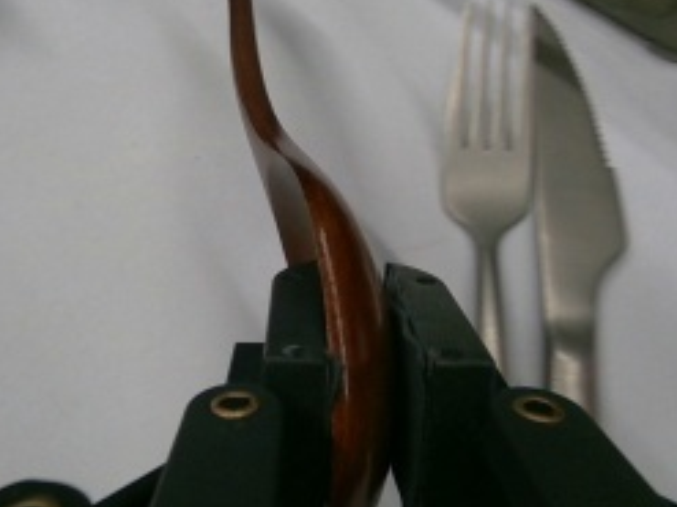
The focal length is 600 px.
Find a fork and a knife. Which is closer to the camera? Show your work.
Fork: pixel (489, 94), depth ≈ 17.6 cm
Knife: pixel (576, 195), depth ≈ 15.3 cm
Compare the depths: 15.3 < 17.6
Closer: knife
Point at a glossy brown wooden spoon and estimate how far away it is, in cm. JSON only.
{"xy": [352, 289], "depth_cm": 8.4}
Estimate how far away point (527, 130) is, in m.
0.166
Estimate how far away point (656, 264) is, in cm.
14.2
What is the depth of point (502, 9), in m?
0.195
